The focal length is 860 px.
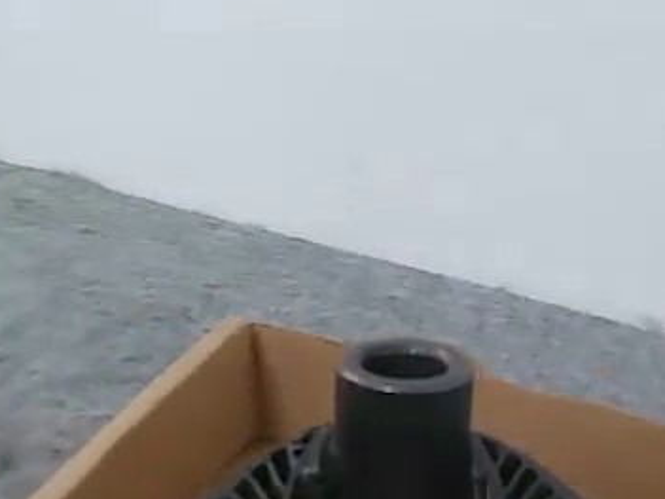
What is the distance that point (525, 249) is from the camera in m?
0.407

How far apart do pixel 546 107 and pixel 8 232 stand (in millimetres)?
263

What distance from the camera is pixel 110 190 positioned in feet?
1.558

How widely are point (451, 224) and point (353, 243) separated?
5.3cm

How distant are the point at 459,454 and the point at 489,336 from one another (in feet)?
0.916

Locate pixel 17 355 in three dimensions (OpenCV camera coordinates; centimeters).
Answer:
(-11.8, 4.0, 34.1)

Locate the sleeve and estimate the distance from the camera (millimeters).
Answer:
(400,425), 110 millimeters

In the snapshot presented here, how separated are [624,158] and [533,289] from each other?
0.261 feet

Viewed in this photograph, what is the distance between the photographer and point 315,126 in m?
0.419

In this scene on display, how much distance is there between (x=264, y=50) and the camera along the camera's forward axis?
0.412 m

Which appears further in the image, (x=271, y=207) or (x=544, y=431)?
(x=271, y=207)

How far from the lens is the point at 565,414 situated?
10.32 inches

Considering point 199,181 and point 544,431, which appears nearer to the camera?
point 544,431

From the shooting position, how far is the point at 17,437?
0.298 meters

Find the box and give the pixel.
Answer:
(133, 482)

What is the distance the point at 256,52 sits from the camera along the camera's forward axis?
1.358 ft

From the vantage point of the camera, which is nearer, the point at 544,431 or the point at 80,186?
the point at 544,431

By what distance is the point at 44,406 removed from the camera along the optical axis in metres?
0.314

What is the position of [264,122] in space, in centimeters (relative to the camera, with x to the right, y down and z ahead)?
(-3.3, -6.2, 42.8)
